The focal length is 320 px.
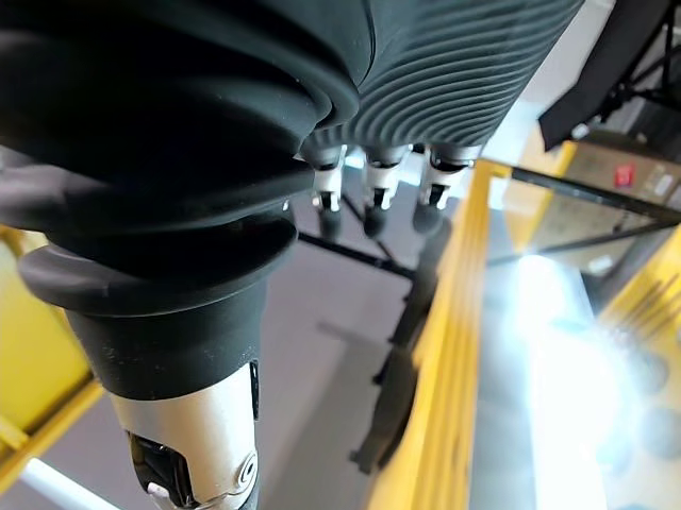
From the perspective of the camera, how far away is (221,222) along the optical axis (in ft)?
0.195

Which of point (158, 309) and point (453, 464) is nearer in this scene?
point (158, 309)

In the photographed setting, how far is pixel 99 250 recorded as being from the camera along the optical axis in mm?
58

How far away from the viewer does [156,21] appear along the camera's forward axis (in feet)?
0.134

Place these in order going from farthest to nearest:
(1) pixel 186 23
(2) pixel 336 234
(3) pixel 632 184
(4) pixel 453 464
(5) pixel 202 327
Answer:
(3) pixel 632 184, (4) pixel 453 464, (2) pixel 336 234, (5) pixel 202 327, (1) pixel 186 23

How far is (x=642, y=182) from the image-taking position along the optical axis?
1082 millimetres

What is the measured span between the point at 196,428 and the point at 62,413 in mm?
876

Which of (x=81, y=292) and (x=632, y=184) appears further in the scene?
(x=632, y=184)

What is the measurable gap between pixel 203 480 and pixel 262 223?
0.251 ft

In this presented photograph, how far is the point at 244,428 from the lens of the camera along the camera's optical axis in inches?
3.93

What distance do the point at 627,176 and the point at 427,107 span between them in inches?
57.63

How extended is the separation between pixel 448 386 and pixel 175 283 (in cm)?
44.5

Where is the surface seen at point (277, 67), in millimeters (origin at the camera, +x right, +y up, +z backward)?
(-10, 34, -55)

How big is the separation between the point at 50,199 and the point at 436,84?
8.2cm

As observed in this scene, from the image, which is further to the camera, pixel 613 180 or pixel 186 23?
pixel 613 180

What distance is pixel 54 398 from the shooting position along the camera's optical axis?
2.289ft

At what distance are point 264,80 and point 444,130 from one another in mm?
63

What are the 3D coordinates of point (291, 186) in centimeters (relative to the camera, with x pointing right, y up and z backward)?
(-0.9, 1.7, -6.7)

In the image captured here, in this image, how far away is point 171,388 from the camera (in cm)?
8.1

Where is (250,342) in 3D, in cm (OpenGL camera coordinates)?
(-2.3, -2.1, -9.1)

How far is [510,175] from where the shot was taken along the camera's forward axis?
0.869 metres

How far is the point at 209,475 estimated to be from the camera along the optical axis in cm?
9.2

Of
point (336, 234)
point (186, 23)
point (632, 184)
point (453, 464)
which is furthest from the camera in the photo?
point (632, 184)
